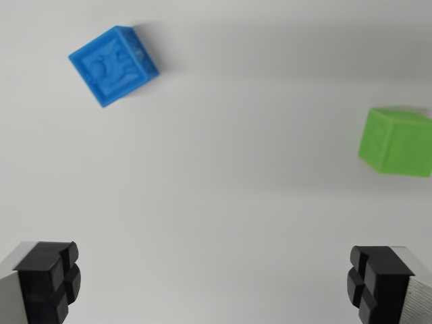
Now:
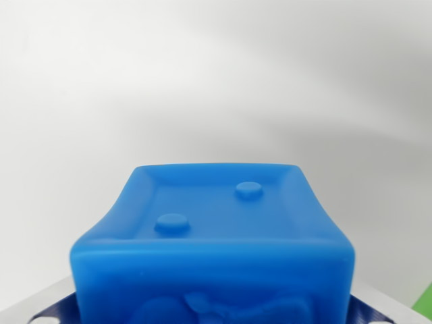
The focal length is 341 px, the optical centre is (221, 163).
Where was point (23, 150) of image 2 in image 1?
[95, 122]
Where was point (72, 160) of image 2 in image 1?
[122, 118]
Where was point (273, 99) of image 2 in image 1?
[219, 37]
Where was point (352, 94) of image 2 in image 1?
[263, 16]
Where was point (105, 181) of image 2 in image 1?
[145, 124]
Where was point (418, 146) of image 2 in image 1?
[316, 32]
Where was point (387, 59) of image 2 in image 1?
out of view
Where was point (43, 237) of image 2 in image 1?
[123, 170]
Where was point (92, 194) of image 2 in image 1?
[140, 134]
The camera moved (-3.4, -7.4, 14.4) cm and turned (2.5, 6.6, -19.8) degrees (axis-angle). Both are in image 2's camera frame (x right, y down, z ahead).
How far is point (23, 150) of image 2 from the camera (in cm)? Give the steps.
Same point in image 1: (95, 122)
Lens distortion: small
Without the rotation = (95, 122) rotated by (-2.5, -6.6, 19.8) degrees = (70, 86)
Shift in y = 86 − 150 = -64 px
Pixels from centre = 86 − 163 = -77 px
Depth = (focal length × move down − pixels from centre × move ahead) ÷ shift = (341 × (-7.4) − (-77) × 14.4) ÷ (-64) = (-2523.4 − (-1108.8)) ÷ (-64) = -1414.6 ÷ (-64) = 22.1 cm
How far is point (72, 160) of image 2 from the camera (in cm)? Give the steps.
Same point in image 1: (122, 118)
Lens distortion: small
Without the rotation = (122, 118) rotated by (-2.5, -6.6, 19.8) degrees = (99, 93)
Shift in y = 93 − 160 = -67 px
Pixels from centre = 93 − 163 = -70 px
Depth = (focal length × move down − pixels from centre × move ahead) ÷ shift = (341 × (-7.4) − (-70) × 14.4) ÷ (-67) = (-2523.4 − (-1008)) ÷ (-67) = -1515.4 ÷ (-67) = 22.6 cm
